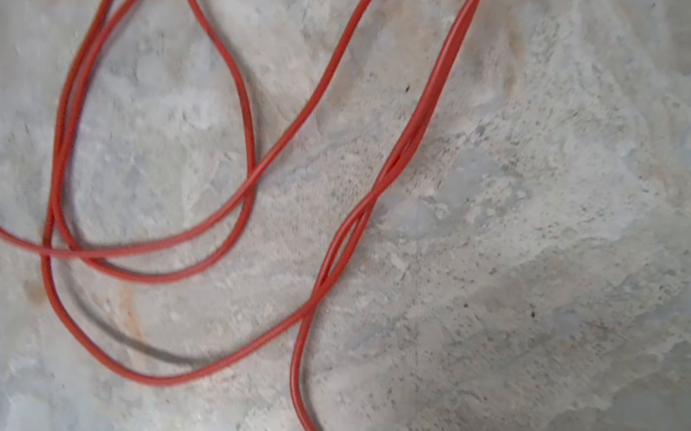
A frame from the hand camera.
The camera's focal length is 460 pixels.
### Give me the range from the camera to the spot at (x=619, y=15). (in mm)
153

### Work out how far the spot at (x=563, y=108) is from the camera's viewpoint. (in mm)
152

### From this vantage point, how far off is the spot at (x=295, y=52)? (in mm)
178

### depth from camera for the spot at (x=487, y=219)
(in mm)
151

### How far from the spot at (x=487, y=219) is the spot at (x=563, y=108)? (in mm)
43

